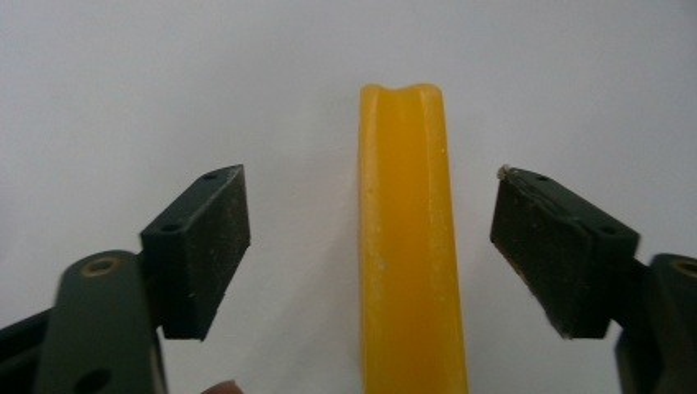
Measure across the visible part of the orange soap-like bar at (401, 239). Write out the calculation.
True size ≈ 2.9 cm
Opposite edges: (360, 241), (452, 238)
Size in pixels = sqrt((452 - 360)^2 + (241 - 238)^2) = 92 px
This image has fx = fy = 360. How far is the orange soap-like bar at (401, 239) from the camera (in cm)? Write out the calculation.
Distance from the camera = focal length * true size / size in pixels = 360 * 2.9 / 92 = 11.3 cm
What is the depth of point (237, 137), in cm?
19.6
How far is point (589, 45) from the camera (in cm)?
21.0
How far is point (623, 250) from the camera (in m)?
0.070
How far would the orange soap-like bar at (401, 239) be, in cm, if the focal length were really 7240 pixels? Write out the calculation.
Distance from the camera = focal length * true size / size in pixels = 7240 * 2.9 / 92 = 228.2 cm
